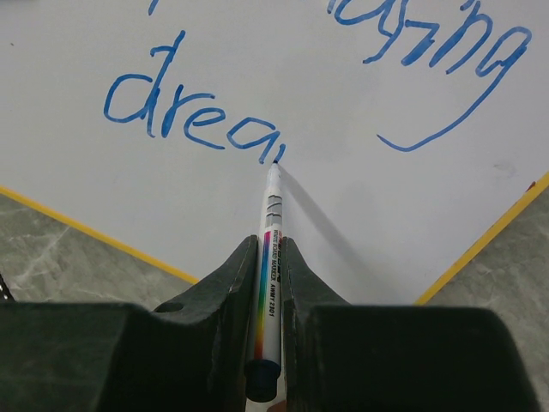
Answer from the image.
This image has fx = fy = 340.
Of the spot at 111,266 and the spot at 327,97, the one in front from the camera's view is the spot at 327,97.
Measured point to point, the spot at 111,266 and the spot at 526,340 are 13.6 inches apart.
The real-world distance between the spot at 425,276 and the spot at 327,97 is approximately 5.5 inches.
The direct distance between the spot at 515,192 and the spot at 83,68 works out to 10.2 inches.
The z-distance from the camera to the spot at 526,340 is 10.3 inches.
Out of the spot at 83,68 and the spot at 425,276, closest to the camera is the spot at 83,68.
